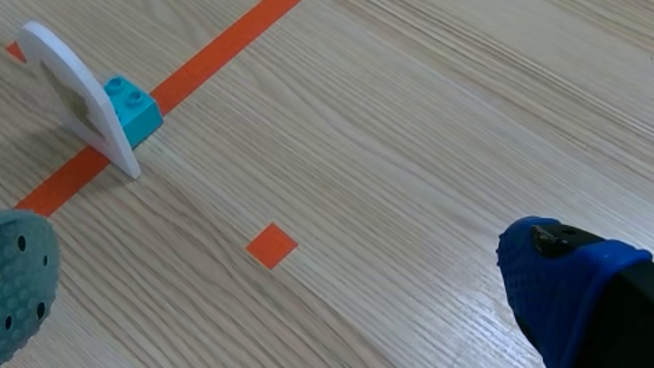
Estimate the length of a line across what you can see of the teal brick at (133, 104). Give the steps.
Actual span ≈ 3.6 cm
Edge pixels: (121, 76), (148, 135)
Span in pixels = √((148 - 121)² + (135 - 76)²) = 65 px
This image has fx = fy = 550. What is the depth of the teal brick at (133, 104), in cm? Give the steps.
Distance from the camera = focal length × actual span / span in pixels = 550 × 3.6 / 65 = 30.5 cm
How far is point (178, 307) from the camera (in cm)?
27.1
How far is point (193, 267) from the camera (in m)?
0.280
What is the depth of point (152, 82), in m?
0.332
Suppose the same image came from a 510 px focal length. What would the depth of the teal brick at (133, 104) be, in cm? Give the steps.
Distance from the camera = focal length × actual span / span in pixels = 510 × 3.6 / 65 = 28.2 cm
